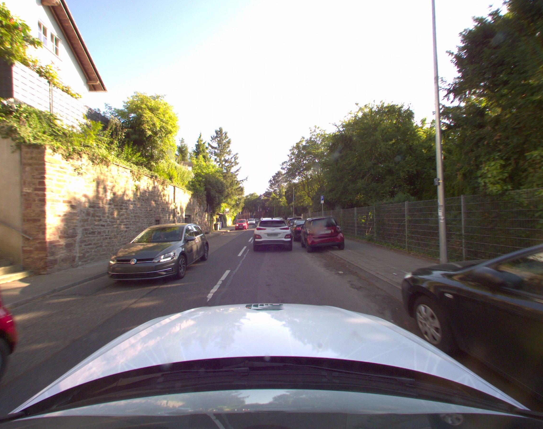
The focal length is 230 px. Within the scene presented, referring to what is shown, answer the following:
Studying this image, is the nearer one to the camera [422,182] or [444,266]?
[444,266]

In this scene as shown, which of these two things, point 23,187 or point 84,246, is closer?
point 23,187

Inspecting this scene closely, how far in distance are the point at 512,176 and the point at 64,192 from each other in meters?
11.9

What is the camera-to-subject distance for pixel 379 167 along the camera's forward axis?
14.2 m

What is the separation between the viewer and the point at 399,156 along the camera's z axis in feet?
47.7

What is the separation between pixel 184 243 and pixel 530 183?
8.10m

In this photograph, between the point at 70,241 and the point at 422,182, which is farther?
the point at 422,182

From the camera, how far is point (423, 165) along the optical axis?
49.2ft

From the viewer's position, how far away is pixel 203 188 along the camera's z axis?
23.9m

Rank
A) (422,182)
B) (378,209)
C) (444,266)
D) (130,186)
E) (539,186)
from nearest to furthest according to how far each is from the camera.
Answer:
(444,266)
(539,186)
(130,186)
(378,209)
(422,182)

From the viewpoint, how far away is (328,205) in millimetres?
21170

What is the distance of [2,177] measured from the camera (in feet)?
20.4

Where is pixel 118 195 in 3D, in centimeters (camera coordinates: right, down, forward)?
(-639, -76, 930)

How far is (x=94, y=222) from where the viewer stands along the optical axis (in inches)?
315

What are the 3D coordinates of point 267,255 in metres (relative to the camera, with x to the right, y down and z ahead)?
(-0.19, 1.64, 9.21)

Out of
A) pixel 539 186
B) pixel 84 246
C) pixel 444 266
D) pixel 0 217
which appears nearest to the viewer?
pixel 444 266

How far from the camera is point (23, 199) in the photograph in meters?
6.23

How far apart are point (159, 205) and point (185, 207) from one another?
437 centimetres

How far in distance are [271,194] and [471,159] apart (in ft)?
234

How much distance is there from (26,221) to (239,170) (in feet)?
160

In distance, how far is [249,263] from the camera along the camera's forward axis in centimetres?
758

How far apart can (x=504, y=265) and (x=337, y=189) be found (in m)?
16.7

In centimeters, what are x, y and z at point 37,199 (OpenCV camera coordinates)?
(-673, -43, 631)
